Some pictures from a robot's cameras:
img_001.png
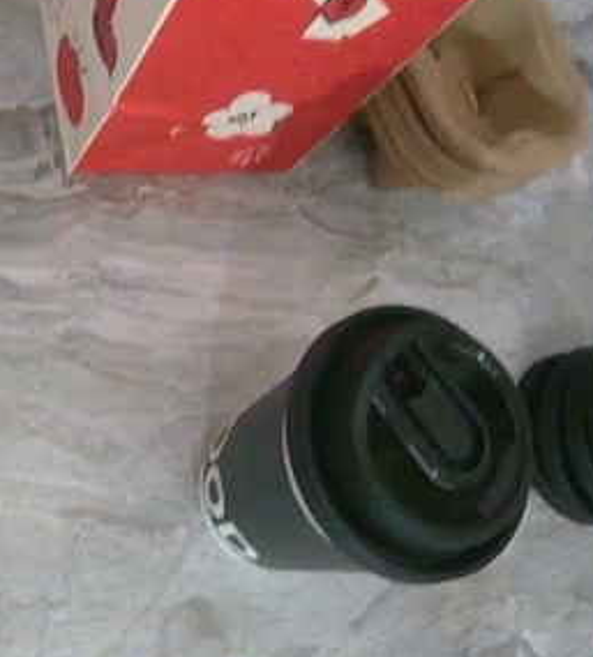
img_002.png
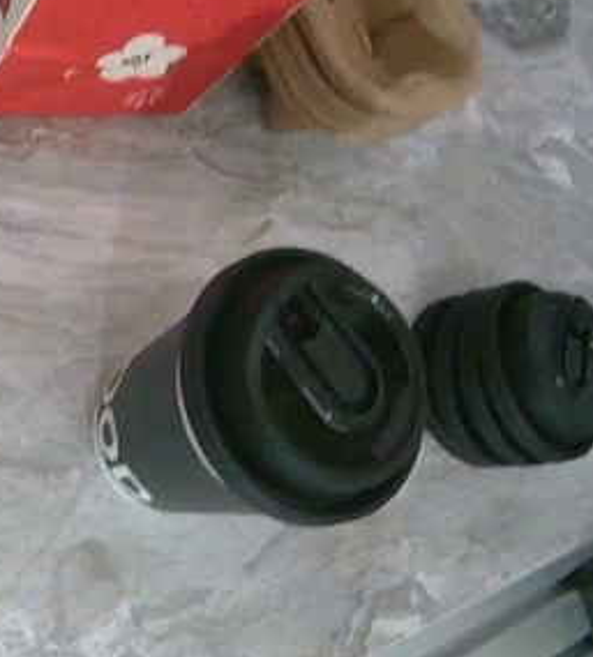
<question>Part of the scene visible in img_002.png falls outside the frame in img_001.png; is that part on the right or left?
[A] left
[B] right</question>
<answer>B</answer>
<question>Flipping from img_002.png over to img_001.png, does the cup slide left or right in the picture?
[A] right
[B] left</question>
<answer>A</answer>
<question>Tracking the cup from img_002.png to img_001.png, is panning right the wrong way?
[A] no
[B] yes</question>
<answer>A</answer>
